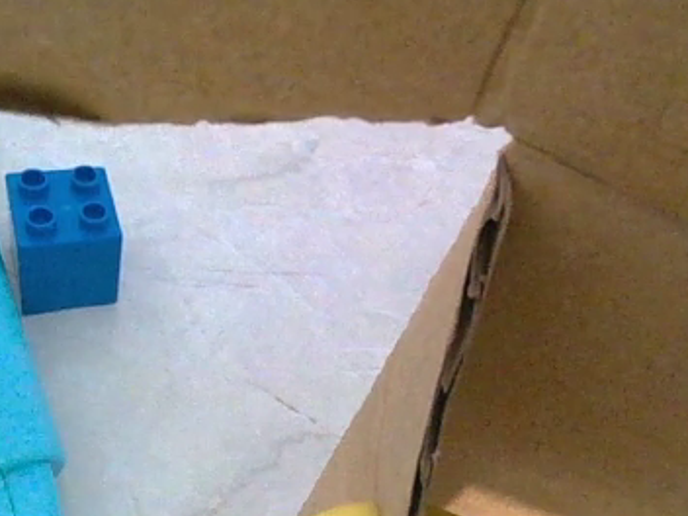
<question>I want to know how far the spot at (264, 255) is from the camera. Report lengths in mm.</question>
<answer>313mm.</answer>
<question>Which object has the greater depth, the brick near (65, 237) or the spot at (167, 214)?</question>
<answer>The spot at (167, 214) lies farther out.</answer>
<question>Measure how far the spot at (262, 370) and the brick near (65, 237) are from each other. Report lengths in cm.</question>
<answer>The distance is about 8.2cm.</answer>
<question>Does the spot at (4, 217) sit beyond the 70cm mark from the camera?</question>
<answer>no</answer>
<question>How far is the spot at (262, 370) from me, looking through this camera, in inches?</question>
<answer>Its depth is about 11.0in.</answer>
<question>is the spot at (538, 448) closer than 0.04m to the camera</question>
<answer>no</answer>
